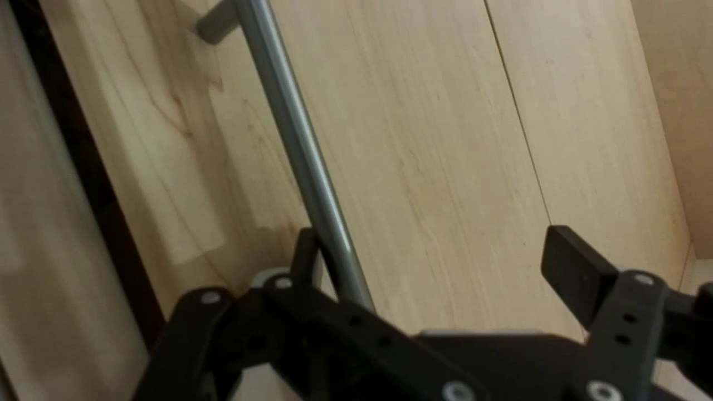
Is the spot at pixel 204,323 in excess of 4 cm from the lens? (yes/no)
Yes.
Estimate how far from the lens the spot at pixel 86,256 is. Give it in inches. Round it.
The z-distance from the camera to the spot at pixel 86,256 is 5 in.
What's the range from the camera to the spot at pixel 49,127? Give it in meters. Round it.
The spot at pixel 49,127 has a depth from the camera of 0.13 m.
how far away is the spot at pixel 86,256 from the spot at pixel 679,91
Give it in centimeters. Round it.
The distance separating the spot at pixel 679,91 and the spot at pixel 86,256 is roughly 111 cm.
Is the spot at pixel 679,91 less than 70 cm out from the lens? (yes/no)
No.
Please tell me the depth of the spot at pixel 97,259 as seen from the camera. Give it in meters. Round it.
Along the camera's viewing axis, the spot at pixel 97,259 is 0.14 m out.
